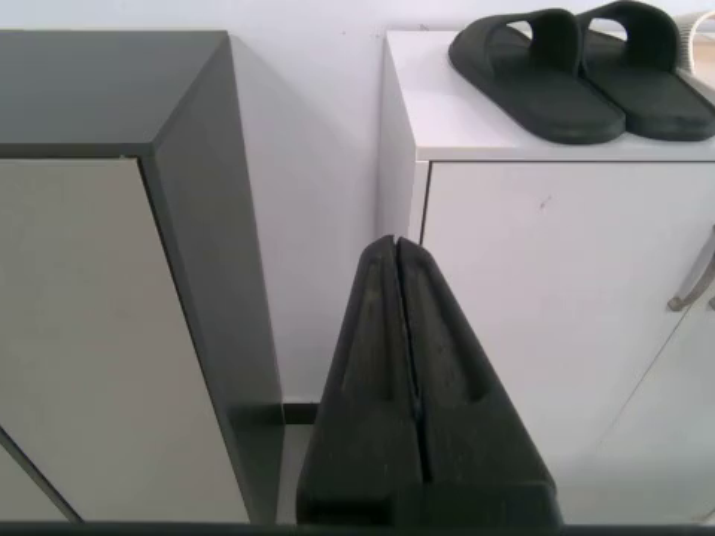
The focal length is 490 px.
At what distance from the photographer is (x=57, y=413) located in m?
0.538

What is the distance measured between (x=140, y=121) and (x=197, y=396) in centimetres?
29.3

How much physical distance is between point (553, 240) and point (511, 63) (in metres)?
0.155

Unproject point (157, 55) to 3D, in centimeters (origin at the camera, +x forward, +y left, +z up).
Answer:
(47.1, 19.4, 20.6)

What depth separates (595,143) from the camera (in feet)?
1.182

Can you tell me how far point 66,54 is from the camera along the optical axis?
468 mm

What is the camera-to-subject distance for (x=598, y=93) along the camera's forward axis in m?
0.385

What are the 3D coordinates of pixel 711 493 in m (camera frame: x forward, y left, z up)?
(0.741, -0.548, -0.349)

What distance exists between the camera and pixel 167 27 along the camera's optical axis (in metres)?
0.548

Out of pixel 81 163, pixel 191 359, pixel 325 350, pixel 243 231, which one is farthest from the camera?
pixel 325 350

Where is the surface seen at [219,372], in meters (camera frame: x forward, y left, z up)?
(0.532, 0.151, -0.116)

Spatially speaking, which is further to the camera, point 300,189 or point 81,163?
point 300,189

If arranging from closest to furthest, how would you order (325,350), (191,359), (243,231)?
(191,359), (243,231), (325,350)

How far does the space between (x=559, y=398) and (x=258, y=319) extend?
43.0 centimetres

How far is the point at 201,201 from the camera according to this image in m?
0.466

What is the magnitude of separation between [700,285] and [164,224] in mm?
473

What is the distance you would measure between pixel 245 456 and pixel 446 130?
48.7cm

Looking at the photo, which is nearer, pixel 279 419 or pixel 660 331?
pixel 660 331

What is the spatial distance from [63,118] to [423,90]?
0.288 m

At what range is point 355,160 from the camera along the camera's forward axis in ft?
2.204

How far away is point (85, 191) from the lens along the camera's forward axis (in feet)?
1.221

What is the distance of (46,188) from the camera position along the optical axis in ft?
1.215

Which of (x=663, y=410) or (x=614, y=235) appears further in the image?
(x=663, y=410)
